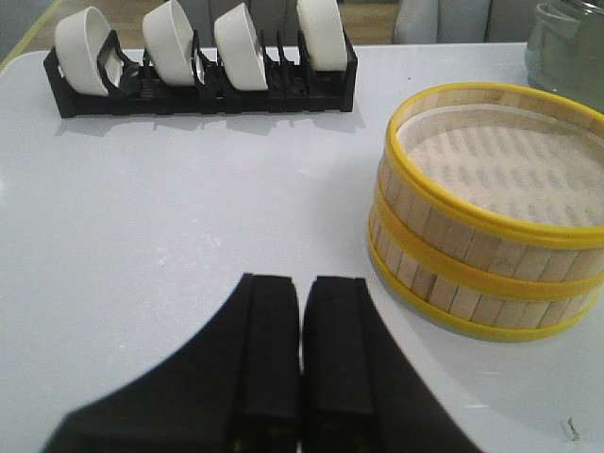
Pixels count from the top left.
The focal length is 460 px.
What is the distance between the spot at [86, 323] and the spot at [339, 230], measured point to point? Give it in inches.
distance from the spot at [86, 323] to the spot at [339, 230] is roughly 9.9 inches

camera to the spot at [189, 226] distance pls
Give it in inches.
In camera coordinates, the spot at [189, 226] has a depth of 19.0 inches.

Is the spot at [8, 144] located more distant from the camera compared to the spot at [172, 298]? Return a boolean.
True

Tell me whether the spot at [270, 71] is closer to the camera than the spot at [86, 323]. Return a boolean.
False

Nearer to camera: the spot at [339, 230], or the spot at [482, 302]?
Comparing the spot at [339, 230] and the spot at [482, 302], the smaller distance from the camera belongs to the spot at [482, 302].

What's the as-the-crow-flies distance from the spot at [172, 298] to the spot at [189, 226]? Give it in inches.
The spot at [172, 298] and the spot at [189, 226] sit about 3.6 inches from each other.

